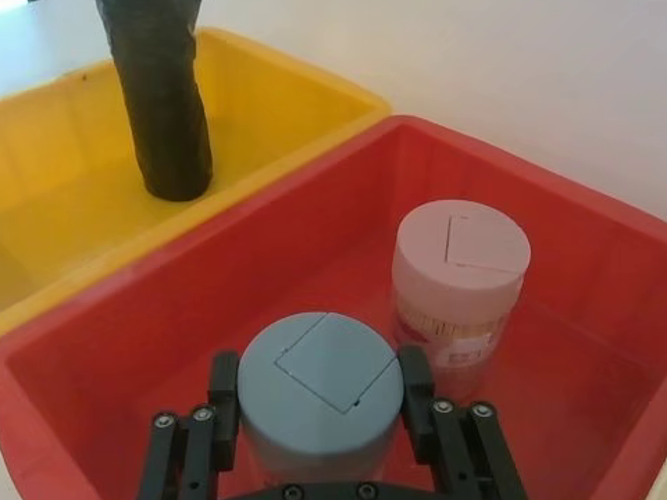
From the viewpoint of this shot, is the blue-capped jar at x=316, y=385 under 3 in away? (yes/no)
No.
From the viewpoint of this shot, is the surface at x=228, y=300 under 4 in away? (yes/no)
No.
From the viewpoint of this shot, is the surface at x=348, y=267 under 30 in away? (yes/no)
Yes.
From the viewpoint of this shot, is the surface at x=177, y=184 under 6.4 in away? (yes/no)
No.
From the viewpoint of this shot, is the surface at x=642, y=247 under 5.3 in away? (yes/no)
No.
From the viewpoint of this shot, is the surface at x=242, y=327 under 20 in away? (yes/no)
Yes.
